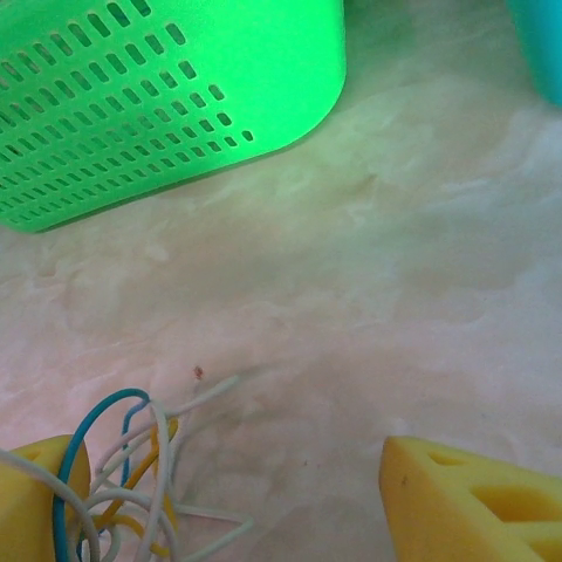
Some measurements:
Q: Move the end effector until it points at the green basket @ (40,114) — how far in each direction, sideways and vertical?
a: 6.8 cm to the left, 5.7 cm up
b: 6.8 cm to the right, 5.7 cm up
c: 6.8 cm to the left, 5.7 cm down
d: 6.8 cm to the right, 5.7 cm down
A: a
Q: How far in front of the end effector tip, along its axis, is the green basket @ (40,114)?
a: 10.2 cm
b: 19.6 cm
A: a
